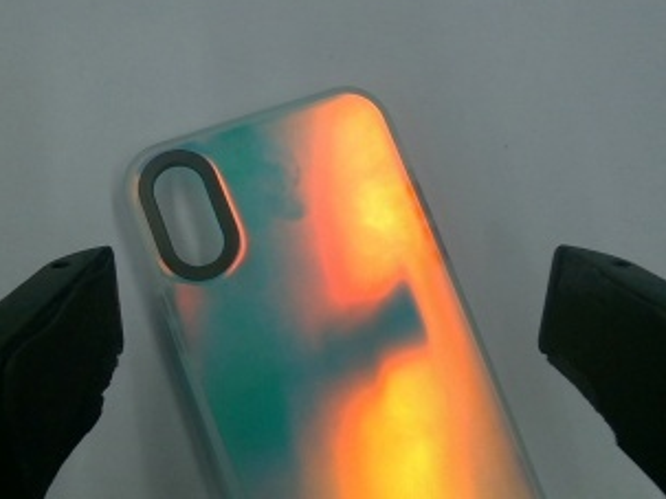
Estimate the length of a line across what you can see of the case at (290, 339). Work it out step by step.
Actual size ≈ 8.3 cm
Edge pixels: (174, 380), (455, 283)
Apparent size = sqrt((455 - 174)^2 + (380 - 283)^2) = 297 px
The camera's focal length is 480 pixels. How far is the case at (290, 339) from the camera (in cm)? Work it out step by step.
Depth = focal length * actual size / apparent size = 480 * 8.3 / 297 = 13.4 cm
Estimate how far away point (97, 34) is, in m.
0.129
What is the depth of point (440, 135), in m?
0.145
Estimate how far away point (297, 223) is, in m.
0.133
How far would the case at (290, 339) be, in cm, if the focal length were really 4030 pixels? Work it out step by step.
Depth = focal length * actual size / apparent size = 4030 * 8.3 / 297 = 112.6 cm
